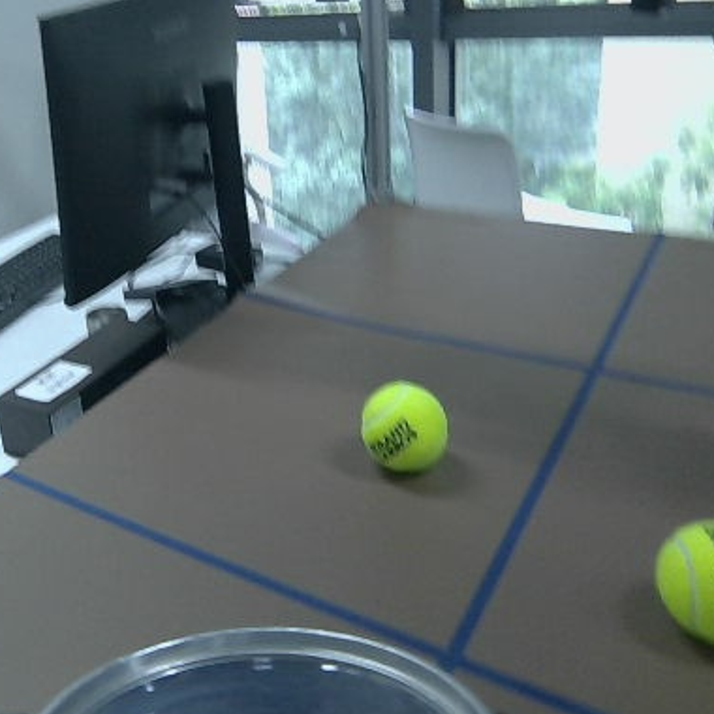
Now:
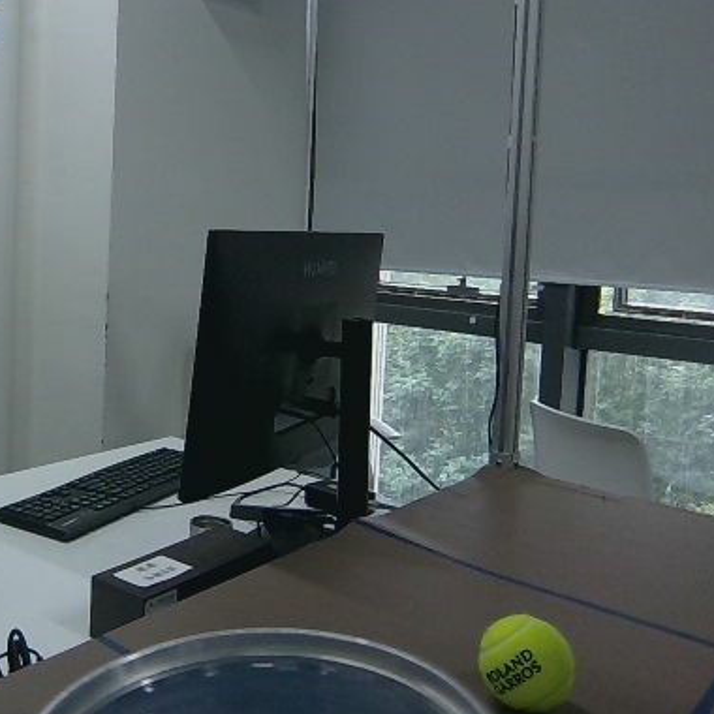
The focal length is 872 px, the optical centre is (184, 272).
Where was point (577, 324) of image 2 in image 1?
[444, 16]
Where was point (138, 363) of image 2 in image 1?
[11, 133]
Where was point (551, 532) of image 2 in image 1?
[426, 269]
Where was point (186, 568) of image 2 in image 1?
[86, 373]
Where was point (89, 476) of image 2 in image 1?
out of view
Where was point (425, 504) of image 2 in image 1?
[308, 261]
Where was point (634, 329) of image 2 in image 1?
[498, 12]
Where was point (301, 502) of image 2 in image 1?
[193, 269]
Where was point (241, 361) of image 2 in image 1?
[105, 159]
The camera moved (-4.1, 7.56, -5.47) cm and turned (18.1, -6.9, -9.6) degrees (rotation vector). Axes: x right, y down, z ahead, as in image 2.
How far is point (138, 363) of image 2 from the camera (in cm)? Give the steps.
Same point in image 1: (11, 133)
Lens distortion: small
With the camera's turn undone = (11, 133) rotated by (-18.1, 6.9, 9.6) degrees = (121, 392)
Parallax in y = 392 - 363 = 29 px
Pixels from centre = 392 - 272 = 120 px
Depth = (focal length * move down - pixels from centre * move ahead) / parallax = (872 * 7.56 - 120 * (-5.47)) / 29 = (6592.32 - (-656.4)) / 29 = 7248.72 / 29 = 250.0 cm
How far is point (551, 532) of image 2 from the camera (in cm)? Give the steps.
Same point in image 1: (426, 269)
Lens distortion: small
With the camera's turn undone = (426, 269) rotated by (-18.1, 6.9, 9.6) degrees = (535, 615)
Parallax in y = 615 - 532 = 83 px
Pixels from centre = 615 - 272 = 343 px
Depth = (focal length * move down - pixels from centre * move ahead) / parallax = (872 * 7.56 - 343 * (-5.47)) / 83 = (6592.32 - (-1876.21)) / 83 = 8468.53 / 83 = 102.0 cm
